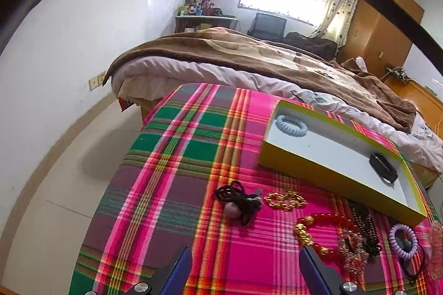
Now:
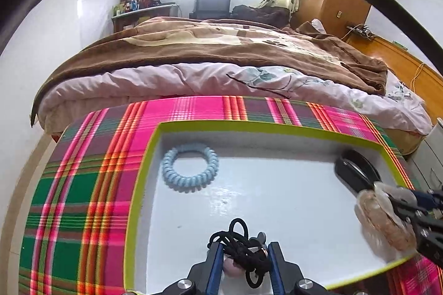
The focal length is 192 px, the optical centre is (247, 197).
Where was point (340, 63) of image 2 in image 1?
[376, 101]
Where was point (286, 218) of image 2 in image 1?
[343, 166]
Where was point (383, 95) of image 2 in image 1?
[408, 133]
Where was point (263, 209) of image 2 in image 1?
[331, 158]
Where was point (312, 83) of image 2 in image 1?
[352, 112]
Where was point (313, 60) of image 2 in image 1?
[354, 95]
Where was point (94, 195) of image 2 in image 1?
[227, 125]
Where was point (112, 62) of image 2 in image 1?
[198, 56]
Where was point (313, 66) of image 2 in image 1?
[354, 99]
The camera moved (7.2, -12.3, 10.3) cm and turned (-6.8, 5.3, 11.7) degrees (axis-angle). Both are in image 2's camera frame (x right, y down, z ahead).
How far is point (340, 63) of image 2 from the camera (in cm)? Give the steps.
In image 1: (376, 101)
Lens distortion: too large to triangulate
Depth by eye ≈ 85.5 cm
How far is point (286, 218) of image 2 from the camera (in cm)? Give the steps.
In image 1: (343, 166)
Lens distortion: too large to triangulate
Depth by eye ≈ 16.1 cm
